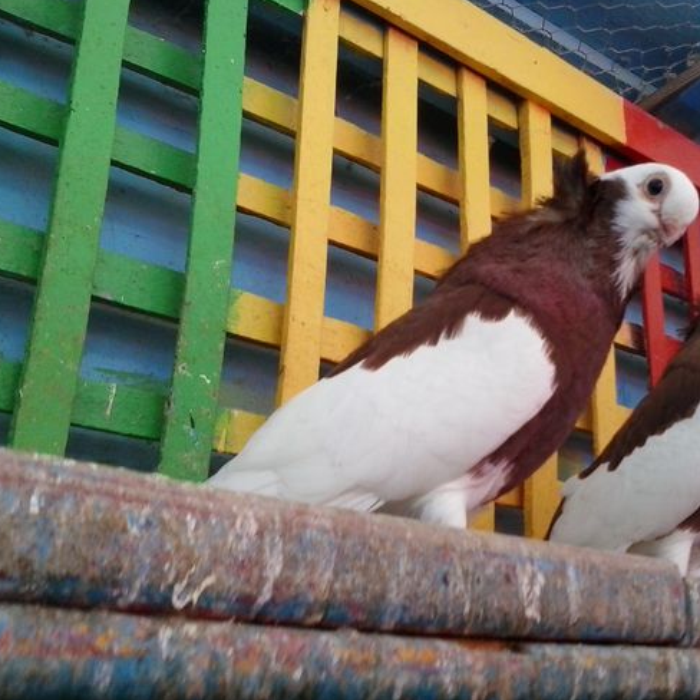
Operator: Would you say the brown and white pigeon at pixel (476, 359) or the yellow painted slat at pixel (474, 184) is farther from the camera?
Robot: The yellow painted slat.
Operator: Pixel (211, 264) closer than pixel (386, 548)? Reply YES or NO.
Robot: NO.
Operator: What's the depth to the green painted slat at pixel (50, 124)?
Robot: 94.6 cm.
Operator: Is pixel (677, 43) at a shallower depth than pixel (591, 508)? Reply YES or NO.
Robot: NO.
